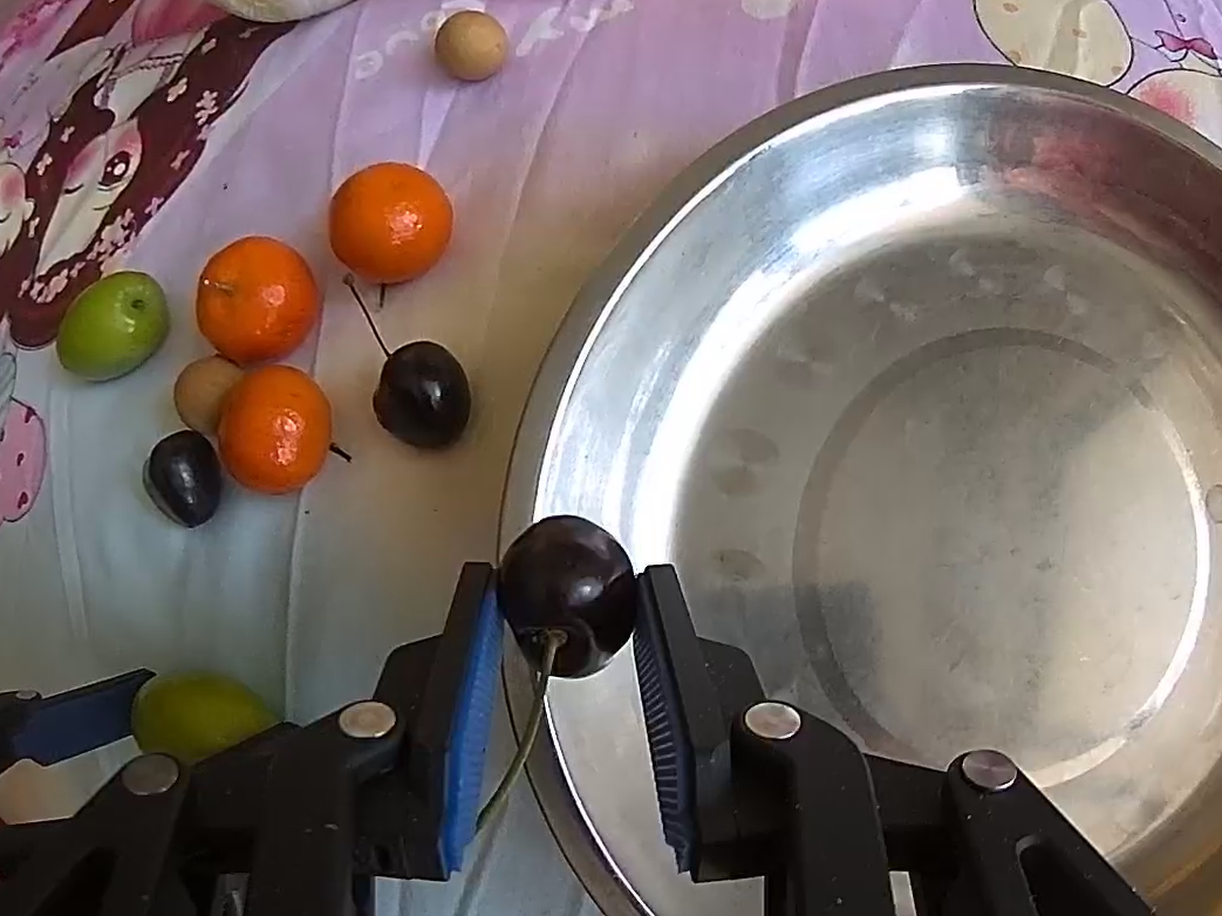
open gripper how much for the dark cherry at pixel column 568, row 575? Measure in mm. Maybe 25 mm.
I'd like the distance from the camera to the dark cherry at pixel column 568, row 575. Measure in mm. Roughly 109 mm from the viewpoint.
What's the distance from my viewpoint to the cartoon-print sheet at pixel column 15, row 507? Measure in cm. Depth: 24.1 cm.
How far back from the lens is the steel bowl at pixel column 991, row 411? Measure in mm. I'd say 153 mm.
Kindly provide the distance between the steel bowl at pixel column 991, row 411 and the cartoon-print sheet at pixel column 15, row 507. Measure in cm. My estimate is 35.2 cm.
